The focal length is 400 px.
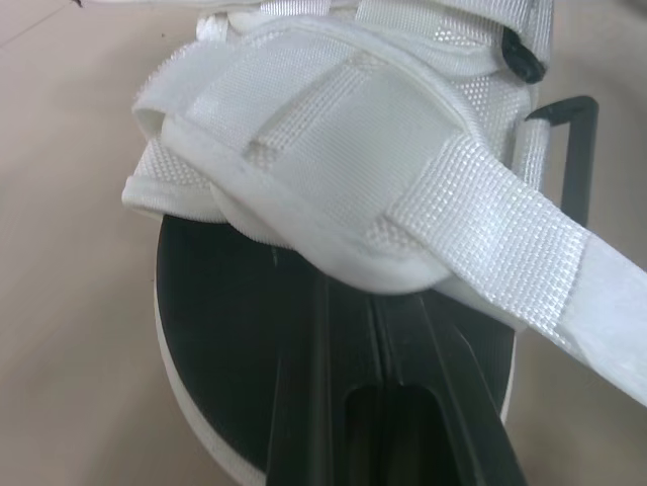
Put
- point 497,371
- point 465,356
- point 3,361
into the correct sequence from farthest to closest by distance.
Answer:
1. point 3,361
2. point 497,371
3. point 465,356

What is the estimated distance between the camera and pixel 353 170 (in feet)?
0.242

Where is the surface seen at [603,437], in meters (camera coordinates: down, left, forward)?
(0.049, -0.071, 0.100)

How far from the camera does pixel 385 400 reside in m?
0.058

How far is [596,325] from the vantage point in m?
0.071

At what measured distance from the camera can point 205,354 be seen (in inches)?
3.57

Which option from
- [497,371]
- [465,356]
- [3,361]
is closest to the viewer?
[465,356]

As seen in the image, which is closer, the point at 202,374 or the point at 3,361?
the point at 202,374

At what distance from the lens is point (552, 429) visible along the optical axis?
101mm

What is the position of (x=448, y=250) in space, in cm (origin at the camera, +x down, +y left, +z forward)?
(0.1, -2.2, 7.2)

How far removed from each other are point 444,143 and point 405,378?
0.044 metres

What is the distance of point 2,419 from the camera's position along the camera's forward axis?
0.113 meters

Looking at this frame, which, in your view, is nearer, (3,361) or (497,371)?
(497,371)

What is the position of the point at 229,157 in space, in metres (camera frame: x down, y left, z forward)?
(-0.016, 0.018, 0.075)

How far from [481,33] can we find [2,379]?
6.50 inches

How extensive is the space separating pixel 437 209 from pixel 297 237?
26 mm

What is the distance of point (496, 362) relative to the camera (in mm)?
85

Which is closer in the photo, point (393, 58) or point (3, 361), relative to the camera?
point (393, 58)

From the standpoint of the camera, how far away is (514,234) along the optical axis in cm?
7.4

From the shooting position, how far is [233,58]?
0.082 meters

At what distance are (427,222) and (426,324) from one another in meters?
0.019

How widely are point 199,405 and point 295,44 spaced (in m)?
0.080
